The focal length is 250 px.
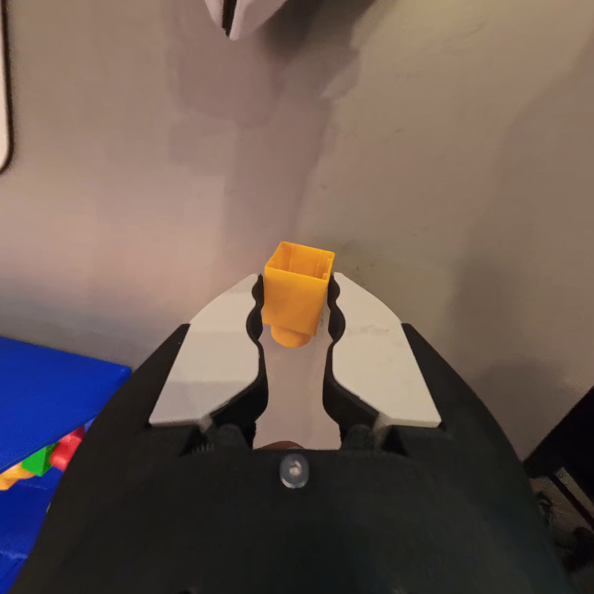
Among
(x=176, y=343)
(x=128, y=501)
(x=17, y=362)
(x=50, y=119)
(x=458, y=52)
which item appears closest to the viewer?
(x=128, y=501)

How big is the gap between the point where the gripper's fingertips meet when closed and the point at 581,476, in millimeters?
574

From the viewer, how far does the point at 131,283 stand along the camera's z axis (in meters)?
0.18

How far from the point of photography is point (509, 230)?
0.508 ft

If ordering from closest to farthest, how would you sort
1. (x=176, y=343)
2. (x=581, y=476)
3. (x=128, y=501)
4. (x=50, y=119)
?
(x=128, y=501) → (x=176, y=343) → (x=50, y=119) → (x=581, y=476)

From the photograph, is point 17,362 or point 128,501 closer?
point 128,501

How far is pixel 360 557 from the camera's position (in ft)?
0.13

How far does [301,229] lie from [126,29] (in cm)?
14.2

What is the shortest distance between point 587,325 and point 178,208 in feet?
0.94

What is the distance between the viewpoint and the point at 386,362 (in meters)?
0.08

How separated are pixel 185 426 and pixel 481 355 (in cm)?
20.5

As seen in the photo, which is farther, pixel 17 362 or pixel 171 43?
pixel 17 362

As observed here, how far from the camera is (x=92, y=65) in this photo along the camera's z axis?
0.14 m

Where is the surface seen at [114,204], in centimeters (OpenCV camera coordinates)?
(-12.2, -6.2, 16.6)

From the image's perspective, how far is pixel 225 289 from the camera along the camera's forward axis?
18.1 centimetres

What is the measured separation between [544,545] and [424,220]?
150 millimetres

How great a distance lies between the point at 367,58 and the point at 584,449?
0.39 metres

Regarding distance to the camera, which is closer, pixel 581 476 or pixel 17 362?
pixel 17 362

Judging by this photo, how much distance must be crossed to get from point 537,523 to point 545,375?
0.649 ft

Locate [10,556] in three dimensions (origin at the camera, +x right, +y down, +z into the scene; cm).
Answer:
(-25.4, 23.0, 22.1)

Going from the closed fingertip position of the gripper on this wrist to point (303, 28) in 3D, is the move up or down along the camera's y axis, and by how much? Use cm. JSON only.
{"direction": "up", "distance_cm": 13.0}

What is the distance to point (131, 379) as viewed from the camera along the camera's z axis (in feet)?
0.23

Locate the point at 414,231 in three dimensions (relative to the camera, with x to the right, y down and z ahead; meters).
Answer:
(0.075, -0.042, 0.159)

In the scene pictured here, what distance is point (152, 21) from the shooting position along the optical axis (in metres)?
0.13

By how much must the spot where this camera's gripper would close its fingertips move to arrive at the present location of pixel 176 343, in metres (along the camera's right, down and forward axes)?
(-0.040, 0.026, -0.059)

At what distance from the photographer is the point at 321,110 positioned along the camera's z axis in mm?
142

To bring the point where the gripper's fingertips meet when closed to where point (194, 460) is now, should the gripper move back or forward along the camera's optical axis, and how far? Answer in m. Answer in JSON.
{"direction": "back", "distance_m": 0.092}
